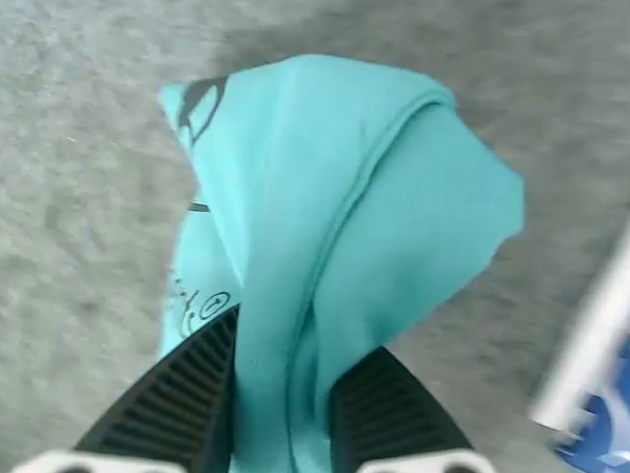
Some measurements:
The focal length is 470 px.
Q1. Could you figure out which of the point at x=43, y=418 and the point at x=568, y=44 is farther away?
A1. the point at x=43, y=418

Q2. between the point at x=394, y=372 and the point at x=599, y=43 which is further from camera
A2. the point at x=599, y=43

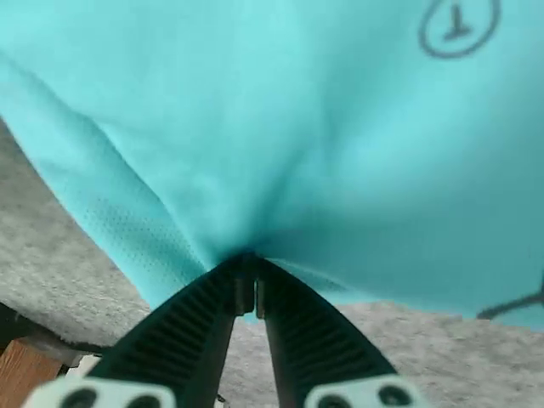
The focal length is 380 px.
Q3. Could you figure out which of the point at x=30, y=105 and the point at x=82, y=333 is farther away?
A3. the point at x=82, y=333

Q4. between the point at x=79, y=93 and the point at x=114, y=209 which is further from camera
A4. the point at x=114, y=209

